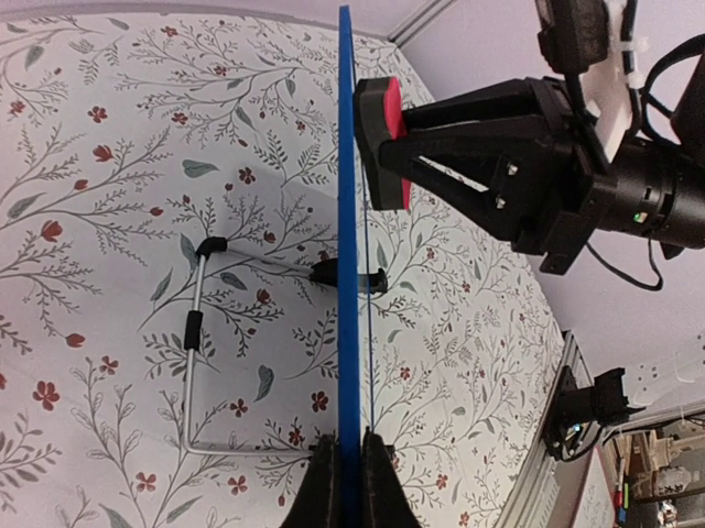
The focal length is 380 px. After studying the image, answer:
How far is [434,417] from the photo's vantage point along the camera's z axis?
1.156ft

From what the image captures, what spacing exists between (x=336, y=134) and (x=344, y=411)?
1.246 ft

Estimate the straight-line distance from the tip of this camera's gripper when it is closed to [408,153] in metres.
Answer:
0.131

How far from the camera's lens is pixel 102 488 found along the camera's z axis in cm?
15.9

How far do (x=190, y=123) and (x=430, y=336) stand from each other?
0.320m

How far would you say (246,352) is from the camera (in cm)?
25.7

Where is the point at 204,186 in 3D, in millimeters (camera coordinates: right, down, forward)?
(-117, -59, 285)

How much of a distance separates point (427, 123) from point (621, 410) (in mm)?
536

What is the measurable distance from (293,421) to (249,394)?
40 millimetres

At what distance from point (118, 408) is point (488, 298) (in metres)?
0.469

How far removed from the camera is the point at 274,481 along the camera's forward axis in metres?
0.230

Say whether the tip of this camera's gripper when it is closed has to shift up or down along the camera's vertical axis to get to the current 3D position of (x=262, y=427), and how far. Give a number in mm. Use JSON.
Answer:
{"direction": "down", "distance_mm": 67}

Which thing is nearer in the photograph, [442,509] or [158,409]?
[158,409]

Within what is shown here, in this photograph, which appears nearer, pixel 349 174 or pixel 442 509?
pixel 349 174

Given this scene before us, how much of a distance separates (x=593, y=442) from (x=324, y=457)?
0.646 m

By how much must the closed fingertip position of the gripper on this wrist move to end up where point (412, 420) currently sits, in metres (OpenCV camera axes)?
(0.060, 0.103, 0.239)

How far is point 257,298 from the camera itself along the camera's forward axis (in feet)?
0.920

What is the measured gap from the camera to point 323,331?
1.012ft

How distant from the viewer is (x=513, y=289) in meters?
0.578

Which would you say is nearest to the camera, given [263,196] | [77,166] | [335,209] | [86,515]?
[86,515]

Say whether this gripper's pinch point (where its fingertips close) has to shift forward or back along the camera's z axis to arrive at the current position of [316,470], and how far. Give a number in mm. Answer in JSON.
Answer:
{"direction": "back", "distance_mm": 20}

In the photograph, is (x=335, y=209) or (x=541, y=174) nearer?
(x=541, y=174)

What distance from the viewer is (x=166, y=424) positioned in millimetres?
202

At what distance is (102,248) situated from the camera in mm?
215

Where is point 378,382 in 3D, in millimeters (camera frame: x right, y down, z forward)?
(26, 110, 324)

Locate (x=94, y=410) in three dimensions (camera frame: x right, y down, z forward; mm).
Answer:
(-152, 90, 176)

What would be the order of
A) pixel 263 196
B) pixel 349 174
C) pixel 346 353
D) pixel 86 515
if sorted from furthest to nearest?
pixel 263 196
pixel 86 515
pixel 349 174
pixel 346 353
